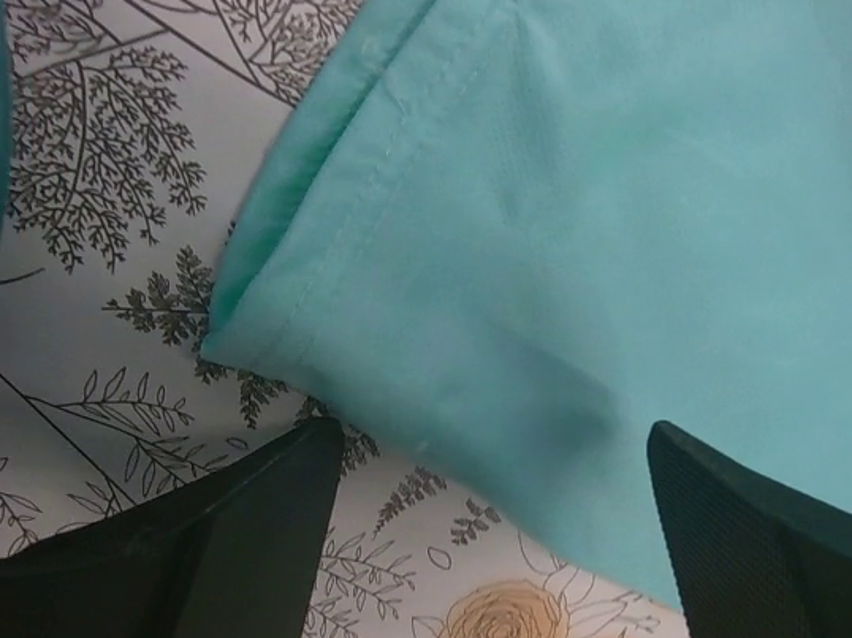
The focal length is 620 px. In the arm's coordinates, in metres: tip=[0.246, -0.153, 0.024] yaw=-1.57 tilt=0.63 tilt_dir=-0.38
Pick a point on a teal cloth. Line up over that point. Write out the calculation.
Teal cloth: at (561, 212)
Where the gripper would land: (477, 418)
Gap right in the image ≈ 0.020 m
Gap up in the image ≈ 0.051 m
Image right, in the arm's axes = (cos(yaw), sin(yaw)) = (cos(-1.57), sin(-1.57)) = (0.001, -1.000)
Image up, in the arm's axes = (-sin(yaw), cos(yaw)) = (1.000, 0.001)
Move = gap right * image right + gap up * image up = 0.020 * (0.001, -1.000) + 0.051 * (1.000, 0.001) = (0.051, -0.020) m
Goal = tip + move = (0.246, -0.153) + (0.051, -0.020) = (0.297, -0.173) m
Length of the move = sqrt(0.051^2 + (-0.020)^2) = 0.055 m
Lined up already (within 0.02 m)? 0.055 >= 0.02, so no
